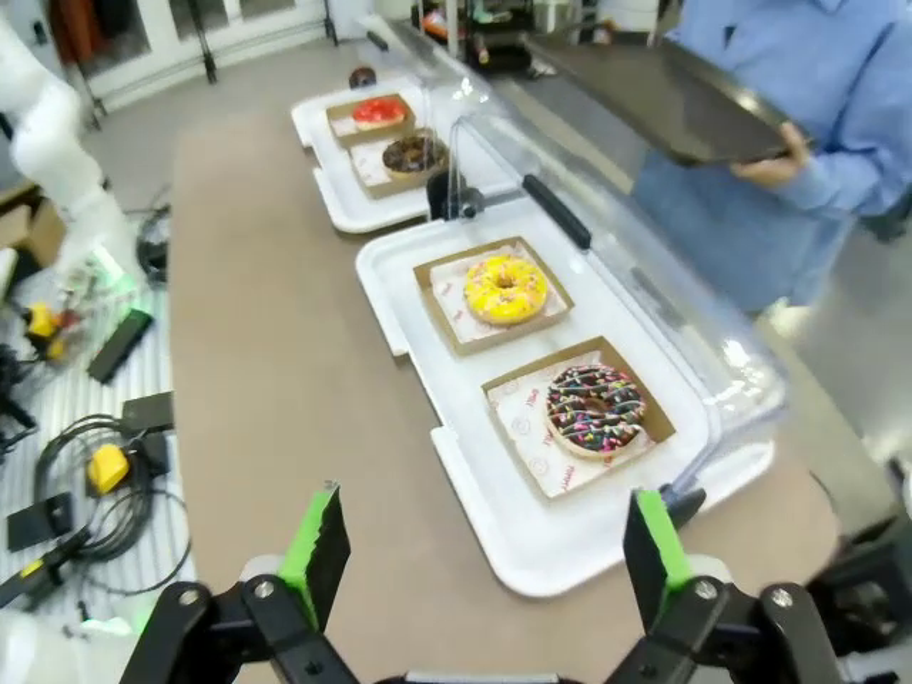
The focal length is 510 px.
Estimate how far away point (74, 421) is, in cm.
67.9
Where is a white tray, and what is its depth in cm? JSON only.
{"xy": [543, 545], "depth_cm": 41.3}
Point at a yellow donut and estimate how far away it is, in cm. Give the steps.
Location: (505, 285)
Endpoints: (465, 289), (546, 289)
Apparent size = 546 − 465 = 81 px
Real size ≈ 8.9 cm
Depth = focal length × real size ÷ apparent size = 510 × 8.9 ÷ 81 = 56.0 cm
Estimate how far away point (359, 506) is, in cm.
45.0
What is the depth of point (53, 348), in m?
0.762
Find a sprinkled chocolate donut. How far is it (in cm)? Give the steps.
Location: (593, 406)
Endpoints: (561, 372), (624, 445)
Apparent size = √((624 − 561)² + (445 − 372)²) = 96 px
Real size ≈ 9.1 cm
Depth = focal length × real size ÷ apparent size = 510 × 9.1 ÷ 96 = 48.3 cm
